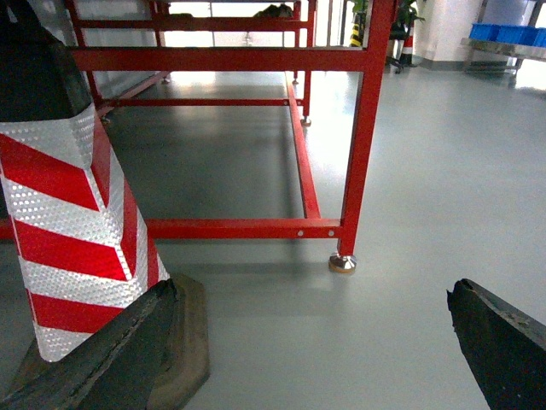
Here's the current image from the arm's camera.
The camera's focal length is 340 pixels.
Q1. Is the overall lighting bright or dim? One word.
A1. Bright

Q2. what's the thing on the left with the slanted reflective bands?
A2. a striped traffic cone

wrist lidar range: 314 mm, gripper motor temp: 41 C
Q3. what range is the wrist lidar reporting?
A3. 314 mm

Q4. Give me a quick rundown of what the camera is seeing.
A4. An indoor space with a smooth grey floor and a large red metal frame standing on it. A red and white striped cone is close by on the left, and there are blue bins on a surface at the back right. Dark gripper fingers show at the bottom corners.

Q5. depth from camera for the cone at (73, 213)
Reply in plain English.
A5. I'd say 508 mm.

